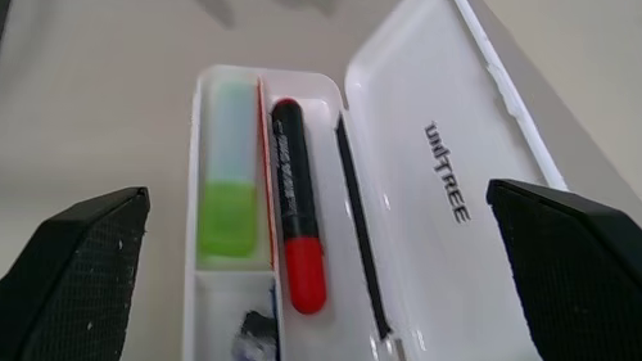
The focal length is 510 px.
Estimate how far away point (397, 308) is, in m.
0.23
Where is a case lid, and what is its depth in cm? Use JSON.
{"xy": [439, 123], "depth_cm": 23.3}
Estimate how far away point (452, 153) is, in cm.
22.3
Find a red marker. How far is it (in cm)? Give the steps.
Position in the image: (301, 229)
Edges: (280, 208), (313, 204)
Size in the image = sqrt((313 - 280)^2 + (208 - 204)^2) = 33 px
Physical size ≈ 1.7 cm
Distance = focal length * physical size / size in the image = 510 * 1.7 / 33 = 26.3 cm
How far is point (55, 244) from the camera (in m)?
0.07
